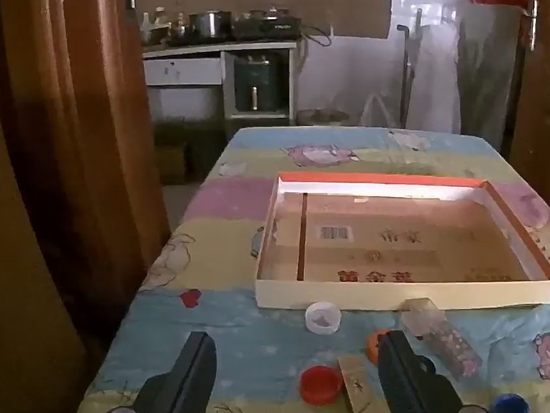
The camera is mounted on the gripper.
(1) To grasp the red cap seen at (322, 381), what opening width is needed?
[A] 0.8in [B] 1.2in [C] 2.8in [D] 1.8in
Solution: B
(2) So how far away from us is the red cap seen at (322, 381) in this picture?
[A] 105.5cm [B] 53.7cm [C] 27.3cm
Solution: C
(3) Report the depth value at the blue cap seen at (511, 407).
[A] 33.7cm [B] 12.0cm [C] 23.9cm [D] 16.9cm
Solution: C
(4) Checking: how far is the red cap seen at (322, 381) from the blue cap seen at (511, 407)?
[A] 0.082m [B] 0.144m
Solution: B
